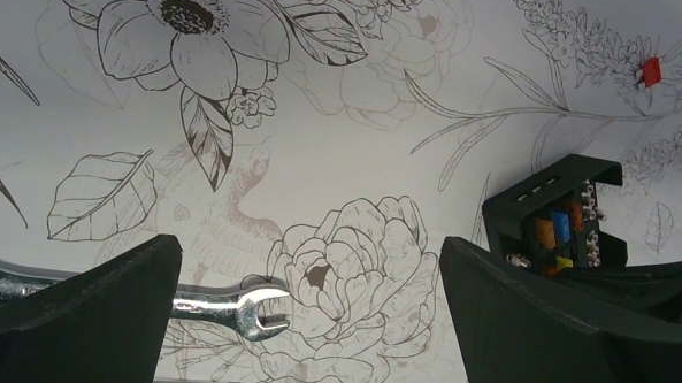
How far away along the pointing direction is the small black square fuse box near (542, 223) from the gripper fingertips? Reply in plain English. In the pointing direction, the distance still to close between the jaws and the small black square fuse box is 81 millimeters.
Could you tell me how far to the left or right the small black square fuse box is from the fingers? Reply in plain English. The left-right offset of the small black square fuse box with respect to the end effector is 148 millimeters to the right.
